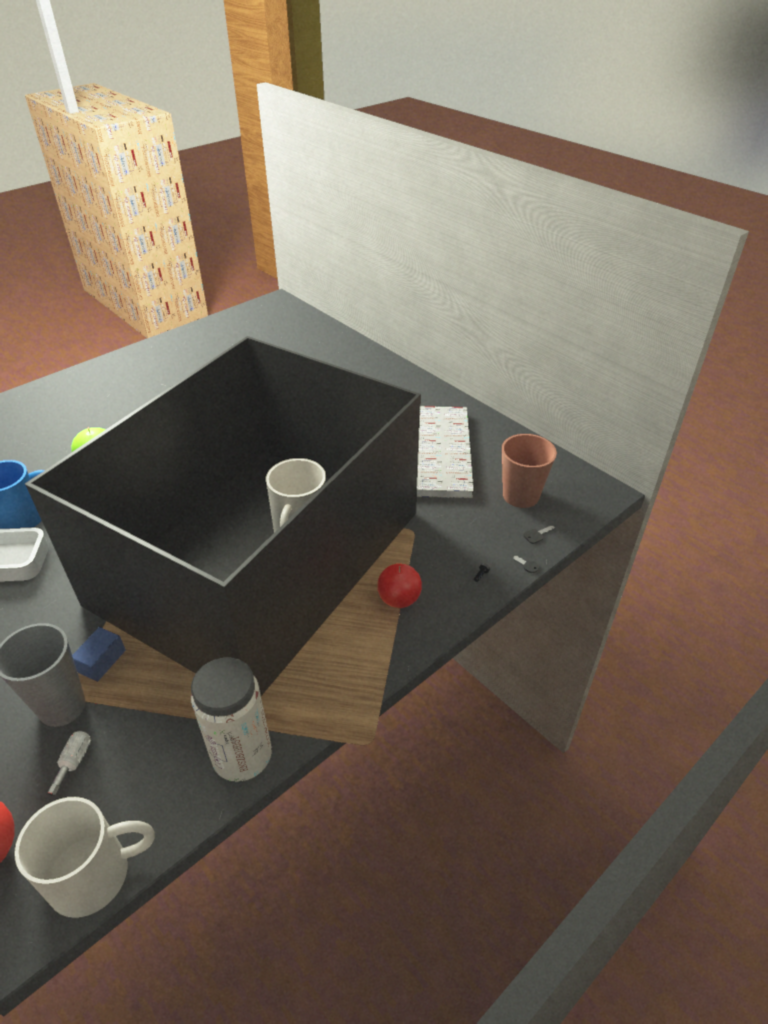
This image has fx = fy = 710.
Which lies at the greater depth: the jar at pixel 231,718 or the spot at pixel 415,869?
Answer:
spot at pixel 415,869
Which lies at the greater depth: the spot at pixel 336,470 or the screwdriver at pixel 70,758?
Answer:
spot at pixel 336,470
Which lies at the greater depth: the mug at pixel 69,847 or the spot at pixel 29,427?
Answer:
spot at pixel 29,427
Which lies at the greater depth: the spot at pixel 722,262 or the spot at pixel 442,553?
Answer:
spot at pixel 442,553
